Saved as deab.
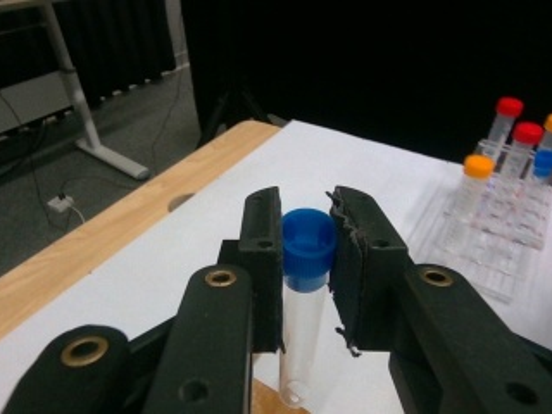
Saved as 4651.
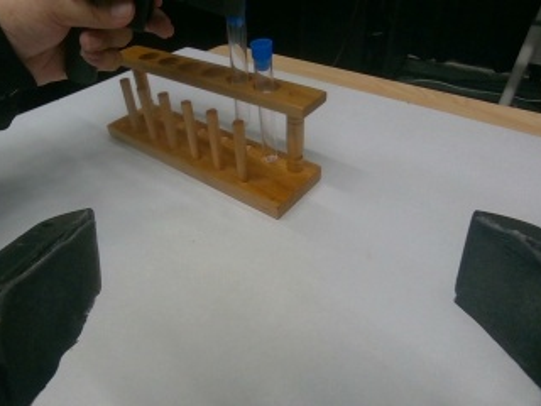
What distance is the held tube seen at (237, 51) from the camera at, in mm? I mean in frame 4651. About 291mm
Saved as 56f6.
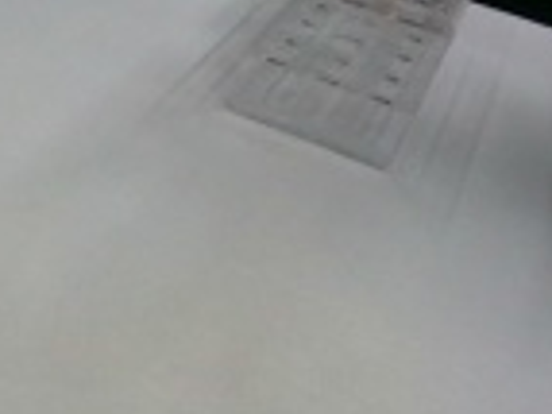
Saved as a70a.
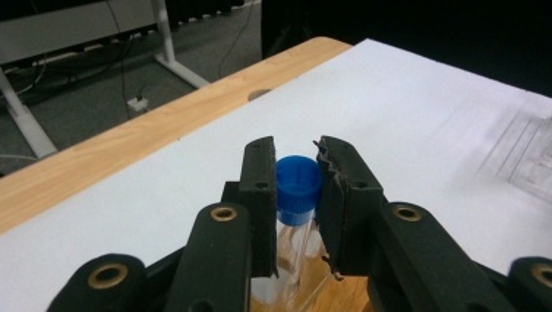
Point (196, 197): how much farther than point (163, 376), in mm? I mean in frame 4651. About 122mm
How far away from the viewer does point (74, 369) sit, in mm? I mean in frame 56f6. About 256mm
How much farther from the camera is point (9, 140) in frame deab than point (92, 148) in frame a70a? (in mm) 1496mm
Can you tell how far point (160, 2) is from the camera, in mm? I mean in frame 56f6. About 467mm
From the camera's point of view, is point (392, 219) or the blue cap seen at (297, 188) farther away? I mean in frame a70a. The blue cap seen at (297, 188)
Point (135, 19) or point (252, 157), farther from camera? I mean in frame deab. Point (135, 19)
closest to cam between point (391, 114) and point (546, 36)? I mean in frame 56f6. Point (391, 114)
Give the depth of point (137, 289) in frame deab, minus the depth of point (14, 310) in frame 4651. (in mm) 304mm
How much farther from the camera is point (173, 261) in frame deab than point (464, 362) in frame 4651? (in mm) 172mm
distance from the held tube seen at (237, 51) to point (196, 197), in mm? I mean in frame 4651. About 128mm
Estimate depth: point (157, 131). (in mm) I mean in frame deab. About 1934mm
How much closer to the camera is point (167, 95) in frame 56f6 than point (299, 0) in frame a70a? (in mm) 1002mm
